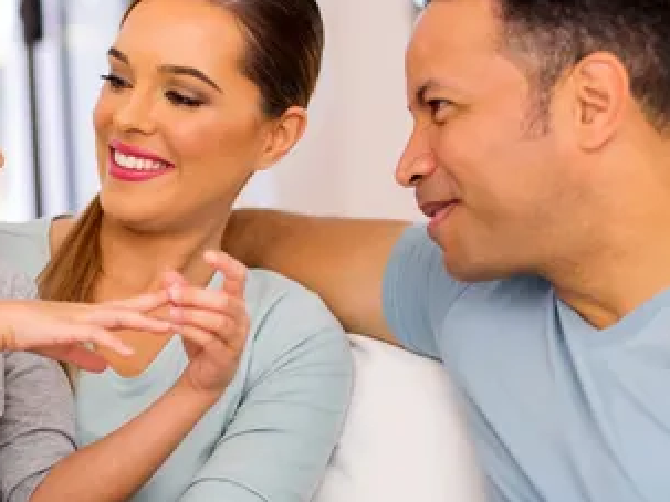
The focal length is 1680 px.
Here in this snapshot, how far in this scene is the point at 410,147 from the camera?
163 centimetres

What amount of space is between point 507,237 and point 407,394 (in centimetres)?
28

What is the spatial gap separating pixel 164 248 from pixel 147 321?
1.57 feet

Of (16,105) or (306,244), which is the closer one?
(306,244)

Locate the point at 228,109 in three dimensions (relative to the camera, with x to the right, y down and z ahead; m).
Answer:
(-0.11, -0.15, 1.78)

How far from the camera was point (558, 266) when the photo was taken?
5.19 feet

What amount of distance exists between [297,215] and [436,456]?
36 centimetres

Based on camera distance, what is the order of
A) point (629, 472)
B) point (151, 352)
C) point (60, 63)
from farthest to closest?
point (60, 63) → point (151, 352) → point (629, 472)

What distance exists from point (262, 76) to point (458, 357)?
1.21 feet

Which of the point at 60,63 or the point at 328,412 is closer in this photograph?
the point at 328,412

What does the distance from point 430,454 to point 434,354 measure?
11cm

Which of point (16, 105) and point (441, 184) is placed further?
point (16, 105)

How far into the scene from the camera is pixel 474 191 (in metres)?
1.59

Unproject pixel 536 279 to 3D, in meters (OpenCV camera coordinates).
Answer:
(0.20, 0.03, 1.70)

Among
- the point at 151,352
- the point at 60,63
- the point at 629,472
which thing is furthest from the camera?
the point at 60,63

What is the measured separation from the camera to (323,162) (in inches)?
200

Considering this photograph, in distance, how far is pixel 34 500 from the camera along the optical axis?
1.61 meters

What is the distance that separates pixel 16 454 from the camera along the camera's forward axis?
1.64 metres

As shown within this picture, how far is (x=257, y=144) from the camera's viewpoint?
184 centimetres

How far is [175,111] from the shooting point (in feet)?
5.79

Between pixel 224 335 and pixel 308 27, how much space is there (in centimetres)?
52

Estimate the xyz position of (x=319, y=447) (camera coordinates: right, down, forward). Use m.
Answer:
(-0.02, 0.20, 1.71)

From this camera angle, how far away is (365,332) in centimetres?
188
